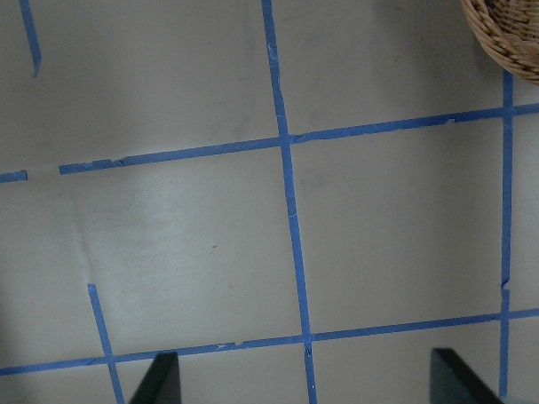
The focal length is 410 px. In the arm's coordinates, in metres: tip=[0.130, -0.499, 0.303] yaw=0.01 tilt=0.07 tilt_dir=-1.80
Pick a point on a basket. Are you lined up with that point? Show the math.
Basket: at (513, 28)
Spot straight below the gripper: (287, 213)
Gap right in the image: about 0.223 m
Gap up in the image: about 0.184 m
Image right, in the arm's axes = (cos(yaw), sin(yaw)) = (cos(0.01), sin(0.01)) = (1.000, 0.010)
Image up, in the arm's axes = (-sin(yaw), cos(yaw)) = (-0.010, 1.000)
Move = gap right * image right + gap up * image up = 0.223 * (1.000, 0.010) + 0.184 * (-0.010, 1.000) = (0.221, 0.186) m
New position = tip + move = (0.130, -0.499) + (0.221, 0.186) = (0.351, -0.313) m
Distance to move = sqrt(0.221^2 + 0.186^2) = 0.289 m
Lined up (within 0.02 m)? 0.289 >= 0.02, so no
